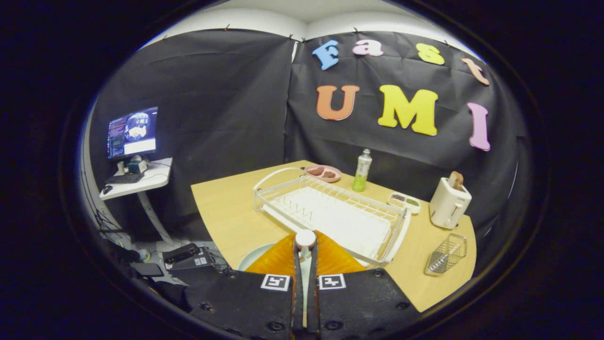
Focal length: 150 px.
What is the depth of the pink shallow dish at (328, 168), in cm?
82.9
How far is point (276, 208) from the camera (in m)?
0.382
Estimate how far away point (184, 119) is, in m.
0.596
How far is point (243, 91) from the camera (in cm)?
77.0
